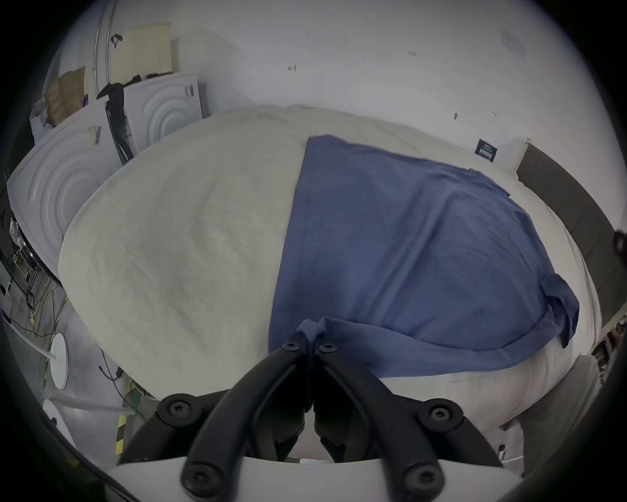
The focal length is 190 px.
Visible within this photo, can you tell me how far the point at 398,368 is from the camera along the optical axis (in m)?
0.12

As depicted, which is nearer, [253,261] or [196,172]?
[253,261]

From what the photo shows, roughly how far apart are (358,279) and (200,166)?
0.36 meters

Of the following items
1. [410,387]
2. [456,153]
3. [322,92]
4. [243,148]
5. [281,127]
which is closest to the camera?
[410,387]

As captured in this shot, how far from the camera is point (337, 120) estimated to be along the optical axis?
0.61 meters

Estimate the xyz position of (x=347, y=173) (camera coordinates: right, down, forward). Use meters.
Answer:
(0.057, -0.132, 0.292)

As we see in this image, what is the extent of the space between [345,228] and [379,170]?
7.14 inches

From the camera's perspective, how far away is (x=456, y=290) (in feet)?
0.54

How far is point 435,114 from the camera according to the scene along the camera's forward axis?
28.47 inches

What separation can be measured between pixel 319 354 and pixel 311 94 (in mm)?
1198

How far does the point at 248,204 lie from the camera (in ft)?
0.75

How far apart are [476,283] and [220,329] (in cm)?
28.4

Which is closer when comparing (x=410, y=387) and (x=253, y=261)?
(x=410, y=387)

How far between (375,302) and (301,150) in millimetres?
325

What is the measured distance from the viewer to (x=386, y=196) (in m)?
0.26

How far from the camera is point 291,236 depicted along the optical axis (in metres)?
0.20

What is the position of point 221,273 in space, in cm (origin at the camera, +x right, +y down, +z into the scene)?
(-8.9, 2.0, 16.5)

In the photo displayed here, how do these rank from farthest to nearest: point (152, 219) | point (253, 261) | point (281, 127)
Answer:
1. point (281, 127)
2. point (152, 219)
3. point (253, 261)

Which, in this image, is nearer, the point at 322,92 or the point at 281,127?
the point at 281,127

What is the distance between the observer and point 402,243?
0.659ft

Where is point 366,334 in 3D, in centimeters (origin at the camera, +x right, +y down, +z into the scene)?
(4.1, 6.5, 13.4)

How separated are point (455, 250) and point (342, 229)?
157 millimetres

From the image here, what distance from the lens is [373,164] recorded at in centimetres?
32.4
